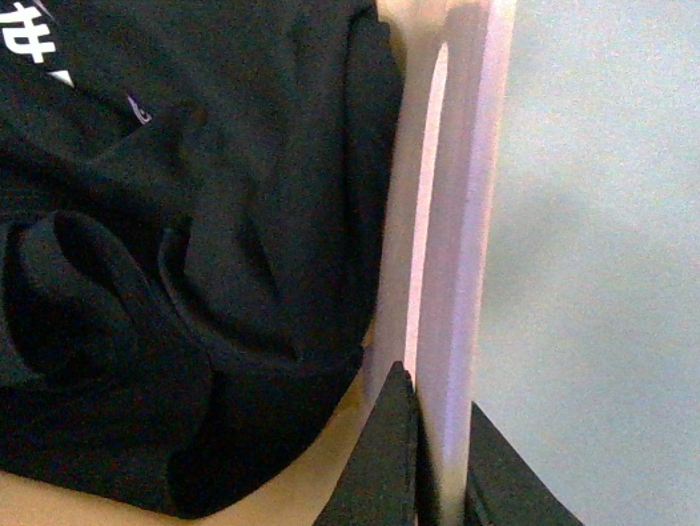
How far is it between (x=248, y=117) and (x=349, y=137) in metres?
0.05

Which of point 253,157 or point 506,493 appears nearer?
point 506,493

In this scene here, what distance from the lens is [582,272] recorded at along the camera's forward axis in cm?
35.2

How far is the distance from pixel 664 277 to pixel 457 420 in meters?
0.34

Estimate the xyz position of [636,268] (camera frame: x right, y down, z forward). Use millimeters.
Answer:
(193, 4, 351)

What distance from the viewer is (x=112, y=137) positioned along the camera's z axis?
25.1cm

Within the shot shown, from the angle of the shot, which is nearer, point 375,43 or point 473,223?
point 473,223

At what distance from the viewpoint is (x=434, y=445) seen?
78 mm

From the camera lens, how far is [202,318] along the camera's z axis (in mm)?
220

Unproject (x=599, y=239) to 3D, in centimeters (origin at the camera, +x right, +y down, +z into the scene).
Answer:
(16.8, -1.6, 35.2)

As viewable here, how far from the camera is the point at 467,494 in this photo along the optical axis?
0.229 ft

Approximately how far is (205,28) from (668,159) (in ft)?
1.00

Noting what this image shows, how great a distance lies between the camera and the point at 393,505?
2.59 inches

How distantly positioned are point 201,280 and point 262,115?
73mm

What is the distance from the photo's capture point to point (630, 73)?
1.146ft

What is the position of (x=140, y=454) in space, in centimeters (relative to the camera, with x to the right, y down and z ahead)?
(-9.1, 8.3, 23.1)

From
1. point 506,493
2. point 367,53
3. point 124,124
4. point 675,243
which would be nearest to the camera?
point 506,493

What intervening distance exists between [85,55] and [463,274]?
248mm

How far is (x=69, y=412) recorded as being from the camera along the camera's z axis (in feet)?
0.78

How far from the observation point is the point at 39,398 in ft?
0.77

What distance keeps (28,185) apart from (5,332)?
0.08 meters

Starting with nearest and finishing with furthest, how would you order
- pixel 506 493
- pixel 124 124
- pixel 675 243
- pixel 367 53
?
1. pixel 506 493
2. pixel 367 53
3. pixel 124 124
4. pixel 675 243

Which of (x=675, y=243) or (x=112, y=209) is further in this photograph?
(x=675, y=243)
